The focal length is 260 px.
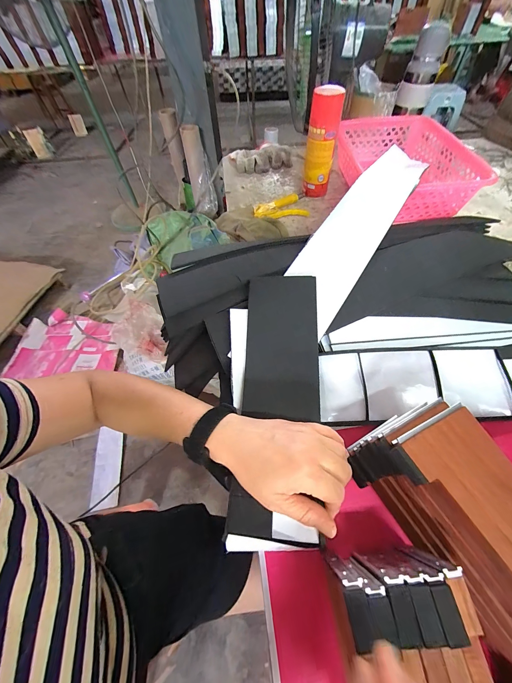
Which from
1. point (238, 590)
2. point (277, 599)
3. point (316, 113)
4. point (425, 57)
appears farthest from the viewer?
point (425, 57)

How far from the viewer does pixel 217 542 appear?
1.319 ft

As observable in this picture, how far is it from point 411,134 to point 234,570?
1.086 m

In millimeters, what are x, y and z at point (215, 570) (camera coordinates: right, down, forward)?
(-62, 348, 390)

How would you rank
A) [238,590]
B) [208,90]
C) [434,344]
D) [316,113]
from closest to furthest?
[434,344]
[238,590]
[316,113]
[208,90]

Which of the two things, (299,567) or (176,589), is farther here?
(176,589)

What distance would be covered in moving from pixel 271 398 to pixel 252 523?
13.3 cm

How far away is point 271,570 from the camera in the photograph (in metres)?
0.251

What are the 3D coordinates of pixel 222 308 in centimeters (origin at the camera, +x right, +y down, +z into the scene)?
(-5.0, -4.9, 38.6)

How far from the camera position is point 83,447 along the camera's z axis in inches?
40.34

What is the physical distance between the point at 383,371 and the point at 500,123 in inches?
43.27

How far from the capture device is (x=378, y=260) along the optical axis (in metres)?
0.402

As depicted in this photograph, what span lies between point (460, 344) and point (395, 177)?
0.423 meters

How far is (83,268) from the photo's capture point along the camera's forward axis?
169.0cm

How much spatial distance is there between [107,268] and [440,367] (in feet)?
5.949

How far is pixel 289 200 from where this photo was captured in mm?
637

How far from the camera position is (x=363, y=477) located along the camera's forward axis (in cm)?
27.5

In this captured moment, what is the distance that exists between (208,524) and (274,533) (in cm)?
23.9

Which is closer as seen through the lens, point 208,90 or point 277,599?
point 277,599

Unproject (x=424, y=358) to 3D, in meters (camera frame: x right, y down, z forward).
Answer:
(0.228, 0.023, 0.349)

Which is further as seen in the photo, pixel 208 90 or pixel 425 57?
pixel 208 90

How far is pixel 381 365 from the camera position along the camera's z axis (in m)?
0.344

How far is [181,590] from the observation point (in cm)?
37.9
